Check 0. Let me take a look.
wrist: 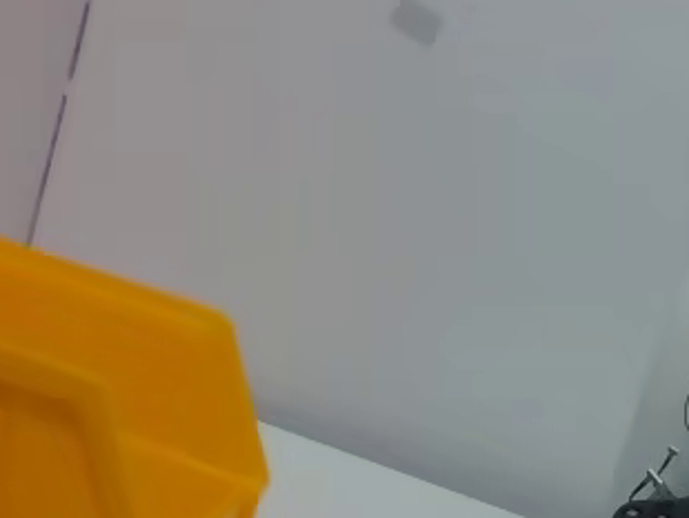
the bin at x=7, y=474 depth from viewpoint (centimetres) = 42.7
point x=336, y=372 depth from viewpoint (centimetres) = 86.9
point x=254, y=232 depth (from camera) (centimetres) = 87.1
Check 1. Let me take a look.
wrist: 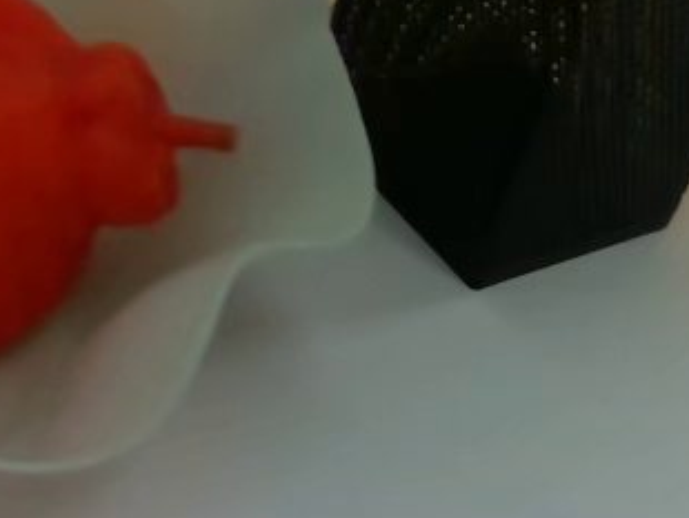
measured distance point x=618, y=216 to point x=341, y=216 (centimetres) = 11.9
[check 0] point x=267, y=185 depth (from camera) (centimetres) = 86.6
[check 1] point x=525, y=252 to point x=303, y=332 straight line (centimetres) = 6.1
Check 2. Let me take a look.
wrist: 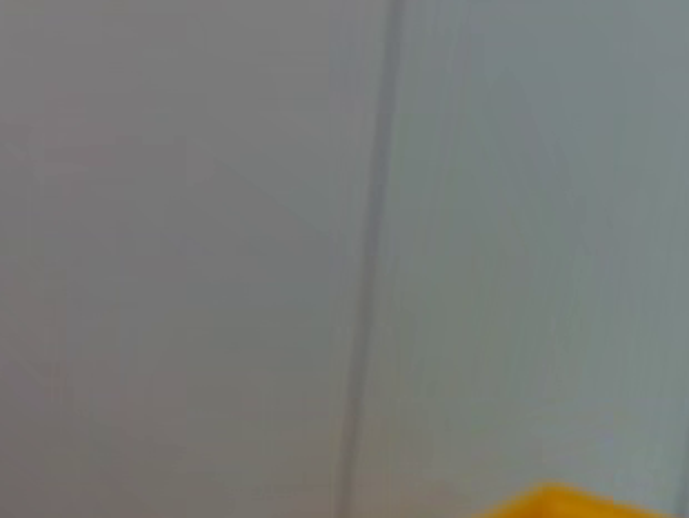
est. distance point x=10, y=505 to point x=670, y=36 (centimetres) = 47.1
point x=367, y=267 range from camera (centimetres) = 55.7
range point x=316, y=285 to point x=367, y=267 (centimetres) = 3.4
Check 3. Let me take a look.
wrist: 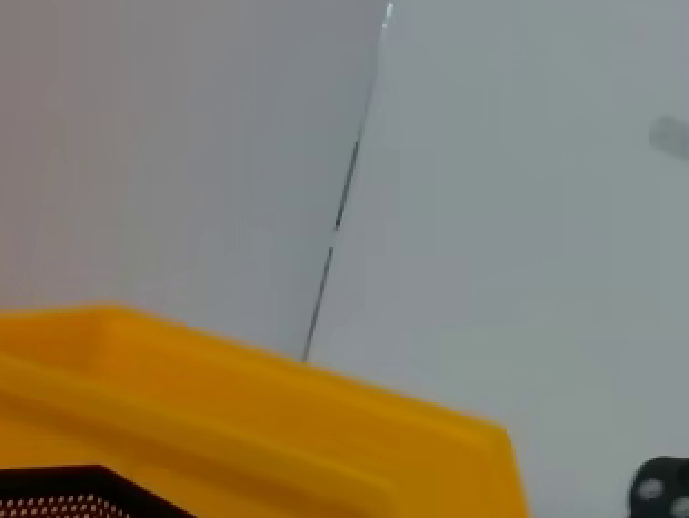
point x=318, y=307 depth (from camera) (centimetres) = 90.2
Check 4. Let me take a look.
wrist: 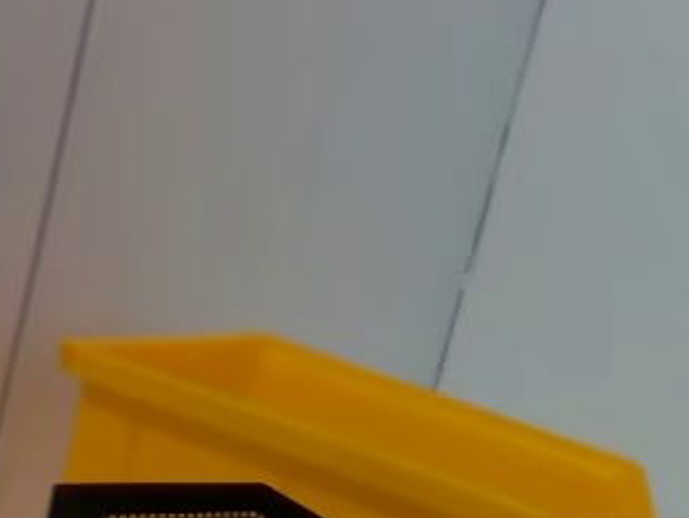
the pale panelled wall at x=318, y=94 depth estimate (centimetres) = 68.7
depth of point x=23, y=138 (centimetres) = 52.3
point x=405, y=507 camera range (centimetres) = 43.0
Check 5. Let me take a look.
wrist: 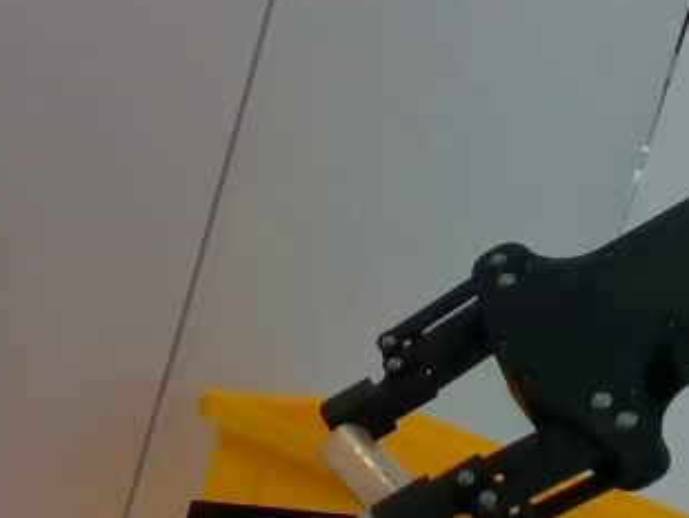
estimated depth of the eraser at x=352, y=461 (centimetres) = 39.0
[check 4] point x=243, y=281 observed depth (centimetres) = 67.6
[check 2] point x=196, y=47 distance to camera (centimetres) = 45.7
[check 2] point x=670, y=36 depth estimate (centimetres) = 74.8
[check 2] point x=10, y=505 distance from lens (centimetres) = 43.0
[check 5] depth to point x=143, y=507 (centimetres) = 60.6
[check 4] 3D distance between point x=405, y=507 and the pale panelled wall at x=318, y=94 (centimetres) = 30.6
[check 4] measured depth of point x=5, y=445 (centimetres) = 56.0
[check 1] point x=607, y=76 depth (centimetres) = 29.1
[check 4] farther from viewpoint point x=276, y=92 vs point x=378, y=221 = point x=378, y=221
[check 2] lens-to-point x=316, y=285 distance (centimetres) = 53.1
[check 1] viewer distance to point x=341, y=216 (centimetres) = 23.9
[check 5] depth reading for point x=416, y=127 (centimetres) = 69.6
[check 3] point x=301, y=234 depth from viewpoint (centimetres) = 85.2
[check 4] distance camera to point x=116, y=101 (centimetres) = 56.1
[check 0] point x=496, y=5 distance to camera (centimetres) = 82.4
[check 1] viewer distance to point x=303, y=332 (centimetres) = 29.6
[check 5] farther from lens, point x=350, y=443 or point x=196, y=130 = point x=196, y=130
